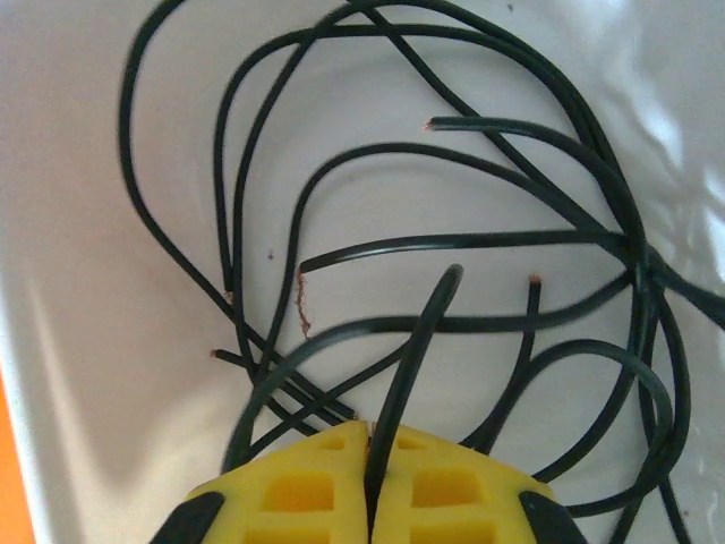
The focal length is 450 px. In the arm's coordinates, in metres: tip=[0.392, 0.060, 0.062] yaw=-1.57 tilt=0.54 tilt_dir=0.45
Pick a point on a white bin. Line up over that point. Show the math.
White bin: pixel (125, 408)
Where the gripper would land: (402, 395)
Error right in the picture ≈ -0.065 m
Error up in the picture ≈ 0.003 m
Picture right, in the arm's axes = (cos(yaw), sin(yaw)) = (cos(-1.57), sin(-1.57)) = (0.001, -1.000)
Picture up, in the arm's axes = (-sin(yaw), cos(yaw)) = (1.000, 0.001)
Move = error right × picture right + error up × picture up = -0.065 × (0.001, -1.000) + 0.003 × (1.000, 0.001) = (0.003, 0.065) m
New position = tip + move = (0.392, 0.060) + (0.003, 0.065) = (0.395, 0.125) m
Length of the move = √(0.003² + 0.065²) = 0.065 m
Lined up before the move (within 0.02 m)? 0.065 ≥ 0.02, so no
